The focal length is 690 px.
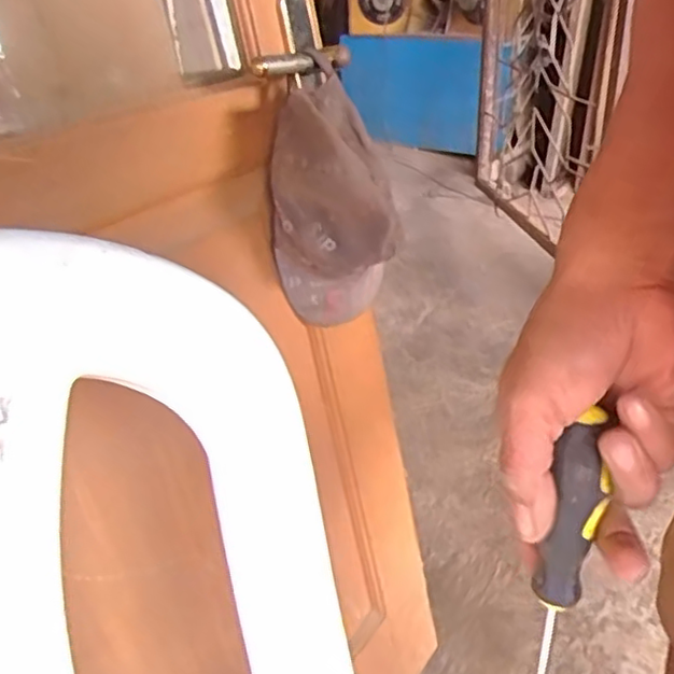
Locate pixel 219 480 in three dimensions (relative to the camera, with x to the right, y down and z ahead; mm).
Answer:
(-64, 77, 382)

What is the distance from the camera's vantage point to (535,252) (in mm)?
2359

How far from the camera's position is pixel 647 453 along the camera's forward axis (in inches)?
12.08

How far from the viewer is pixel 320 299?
747 millimetres

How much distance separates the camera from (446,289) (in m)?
2.195

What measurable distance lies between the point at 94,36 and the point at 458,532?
43.73 inches

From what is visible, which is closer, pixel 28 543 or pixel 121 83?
pixel 28 543

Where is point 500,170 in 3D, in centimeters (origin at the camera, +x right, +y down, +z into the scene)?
(61.4, -62.8, 256.7)

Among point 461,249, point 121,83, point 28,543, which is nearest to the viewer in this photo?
point 28,543

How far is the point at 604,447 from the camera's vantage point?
310mm

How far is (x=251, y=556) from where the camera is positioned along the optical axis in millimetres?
409

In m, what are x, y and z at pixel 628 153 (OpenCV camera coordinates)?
(0.141, -0.089, 0.331)

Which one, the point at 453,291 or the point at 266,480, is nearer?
the point at 266,480

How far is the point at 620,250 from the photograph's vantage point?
0.321 m

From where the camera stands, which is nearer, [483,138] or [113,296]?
[113,296]

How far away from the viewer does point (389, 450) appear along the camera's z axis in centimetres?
93.0

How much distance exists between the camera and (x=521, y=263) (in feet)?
7.643

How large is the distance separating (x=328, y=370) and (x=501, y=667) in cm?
62.3

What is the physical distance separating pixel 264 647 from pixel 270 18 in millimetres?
567

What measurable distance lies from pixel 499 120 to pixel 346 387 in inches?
75.93

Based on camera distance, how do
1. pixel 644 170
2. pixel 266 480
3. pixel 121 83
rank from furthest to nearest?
pixel 121 83 → pixel 266 480 → pixel 644 170

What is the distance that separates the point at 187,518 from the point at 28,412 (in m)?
0.390

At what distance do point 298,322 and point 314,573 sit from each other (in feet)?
1.263
